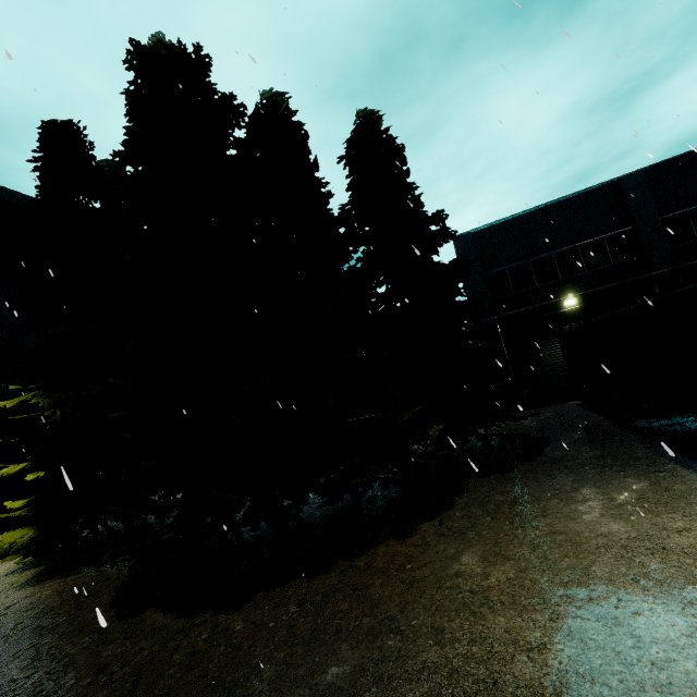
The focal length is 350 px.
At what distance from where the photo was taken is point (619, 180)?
17031mm

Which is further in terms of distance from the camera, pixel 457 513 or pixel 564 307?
pixel 564 307

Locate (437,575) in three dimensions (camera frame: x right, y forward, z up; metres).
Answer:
(1.41, 5.52, -3.60)

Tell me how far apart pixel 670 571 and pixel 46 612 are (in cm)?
1152

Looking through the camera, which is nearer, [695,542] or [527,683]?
[527,683]

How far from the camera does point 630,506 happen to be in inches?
244

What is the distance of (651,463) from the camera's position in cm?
782

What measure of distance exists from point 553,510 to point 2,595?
13.9 meters

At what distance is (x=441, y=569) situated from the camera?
5672 millimetres

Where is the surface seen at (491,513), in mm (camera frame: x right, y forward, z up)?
(2973, 7234, -3425)

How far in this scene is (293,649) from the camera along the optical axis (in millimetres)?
4637

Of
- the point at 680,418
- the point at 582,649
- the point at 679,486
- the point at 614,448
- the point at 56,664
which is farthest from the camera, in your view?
the point at 680,418

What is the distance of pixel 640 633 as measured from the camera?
12.0 feet

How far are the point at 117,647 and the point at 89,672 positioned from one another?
1.59 ft

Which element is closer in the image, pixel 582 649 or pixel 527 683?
pixel 527 683

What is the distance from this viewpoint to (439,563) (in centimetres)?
585

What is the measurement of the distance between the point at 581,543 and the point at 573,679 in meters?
2.58

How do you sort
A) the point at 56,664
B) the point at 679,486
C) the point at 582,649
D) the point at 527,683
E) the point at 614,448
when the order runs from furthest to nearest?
the point at 614,448 > the point at 679,486 > the point at 56,664 > the point at 582,649 > the point at 527,683

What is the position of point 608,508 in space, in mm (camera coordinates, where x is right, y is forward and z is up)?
(4722, 6336, -2901)

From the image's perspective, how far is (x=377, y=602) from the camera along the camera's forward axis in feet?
17.1

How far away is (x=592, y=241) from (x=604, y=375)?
947 cm

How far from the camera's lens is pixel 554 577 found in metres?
4.82

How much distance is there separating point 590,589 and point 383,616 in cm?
271
